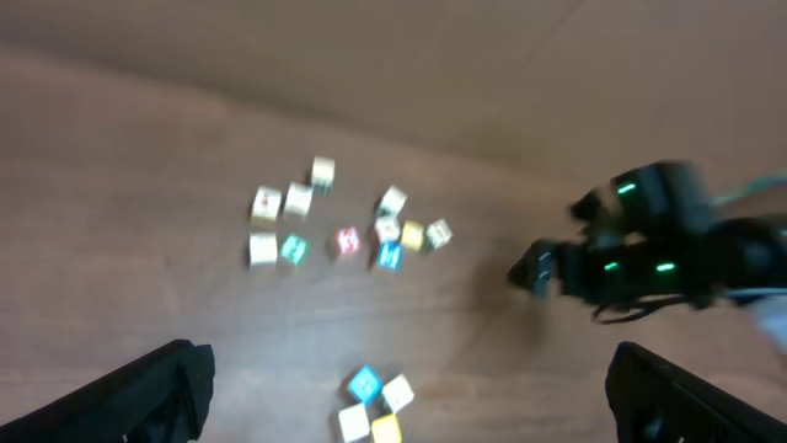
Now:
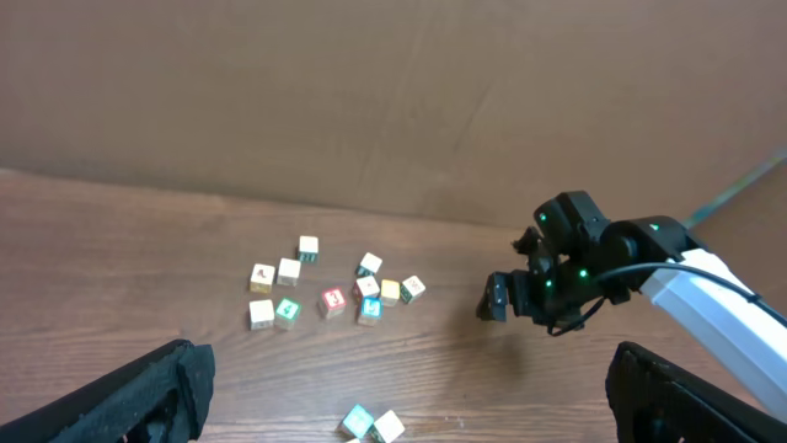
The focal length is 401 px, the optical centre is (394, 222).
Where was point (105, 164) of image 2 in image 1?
[73, 36]
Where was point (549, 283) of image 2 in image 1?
[610, 266]
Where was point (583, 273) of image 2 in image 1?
[665, 267]
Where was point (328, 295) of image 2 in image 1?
[342, 235]
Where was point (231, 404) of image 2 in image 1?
[224, 352]
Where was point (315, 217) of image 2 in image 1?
[332, 135]
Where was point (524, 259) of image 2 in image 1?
[560, 212]
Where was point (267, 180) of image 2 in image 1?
[278, 83]
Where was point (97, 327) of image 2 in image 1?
[66, 249]
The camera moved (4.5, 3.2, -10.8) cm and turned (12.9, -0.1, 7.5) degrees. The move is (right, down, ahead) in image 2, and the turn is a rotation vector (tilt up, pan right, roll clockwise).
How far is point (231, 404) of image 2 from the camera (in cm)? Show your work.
Same point in image 1: (224, 352)
Lens distortion: small
Corrected for the turn = (224, 352) rotated by (-12.9, 0.1, -7.5) degrees = (232, 486)
Shift in y = 486 - 404 = 82 px
Pixels from centre = 486 - 222 = 264 px
Depth = (focal length × move down - pixels from centre × move ahead) / shift = (401 × 3.2 - 264 × (-10.8)) / 82 = (1283.2 - (-2851.2)) / 82 = 4134.4 / 82 = 50.4 cm
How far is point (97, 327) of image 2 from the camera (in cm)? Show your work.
Same point in image 1: (66, 249)
Lens distortion: small
Corrected for the turn = (66, 249) rotated by (-12.9, 0.1, -7.5) degrees = (62, 388)
Shift in y = 388 - 327 = 61 px
Pixels from centre = 388 - 222 = 166 px
Depth = (focal length × move down - pixels from centre × move ahead) / shift = (401 × 3.2 - 166 × (-10.8)) / 61 = (1283.2 - (-1792.8)) / 61 = 3076 / 61 = 50.4 cm
